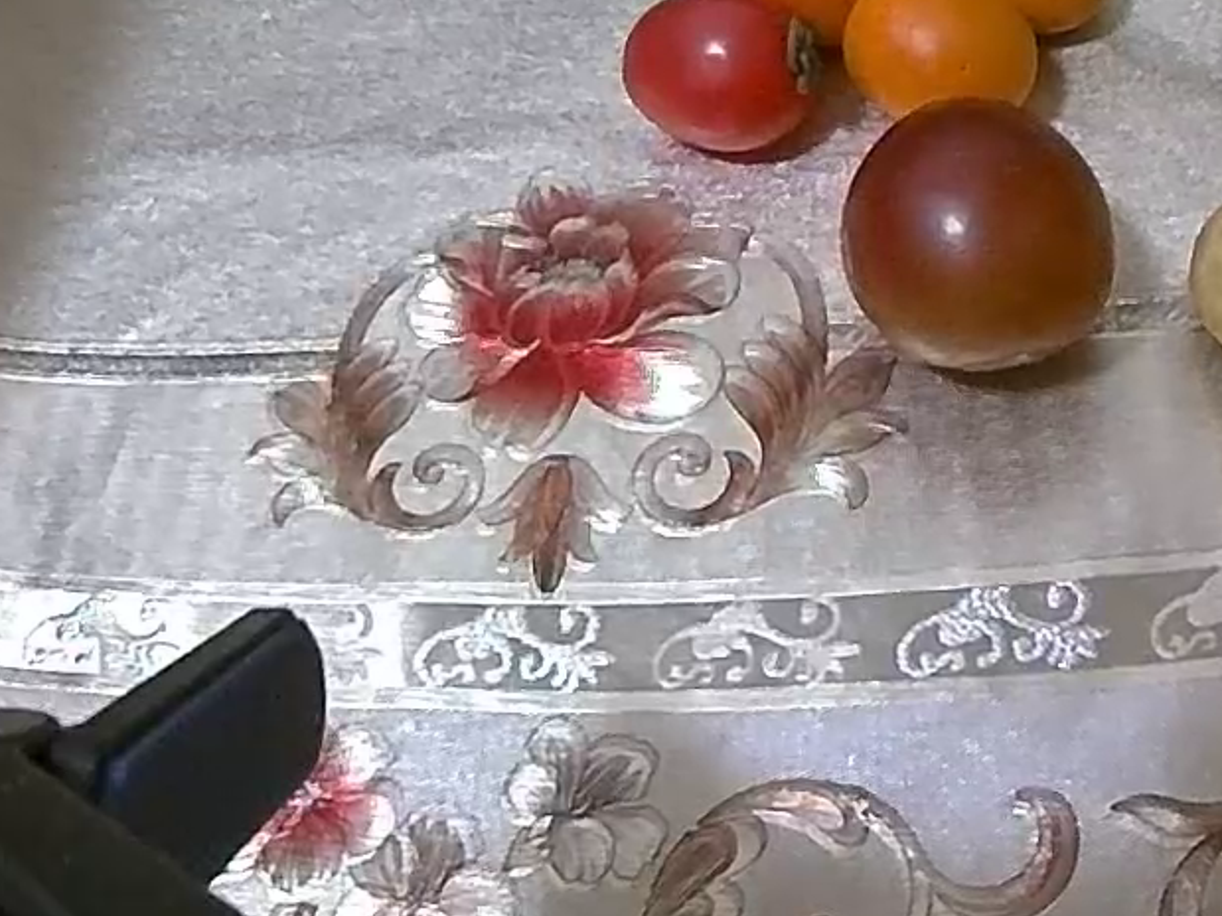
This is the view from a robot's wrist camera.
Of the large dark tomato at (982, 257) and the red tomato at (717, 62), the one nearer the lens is the large dark tomato.
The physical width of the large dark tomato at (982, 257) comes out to 0.039 meters.
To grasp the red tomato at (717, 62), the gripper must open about 0.034 meters.
